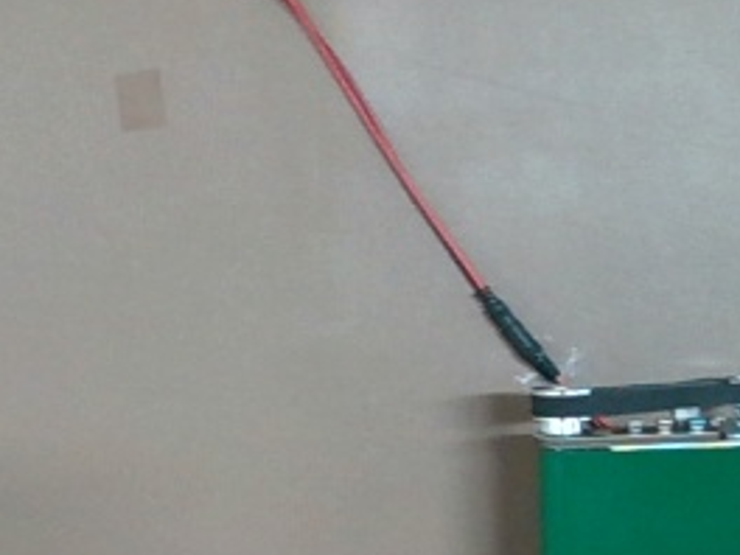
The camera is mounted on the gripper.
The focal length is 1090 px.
> Tell me the distance between pixel <724, 60> and pixel <620, 449>. Report lengths in cm. Digits only.
21.4
> Tell me the distance between pixel <576, 250> and pixel <477, 382>. Report lengths in cm. Digits only.
8.4
> Tell me the distance between pixel <449, 309> and pixel <214, 23>. Report lengths in cm. Digits only.
19.1
> At what distance from the camera does pixel <576, 250> appear, in cm? Digits only.
58.1
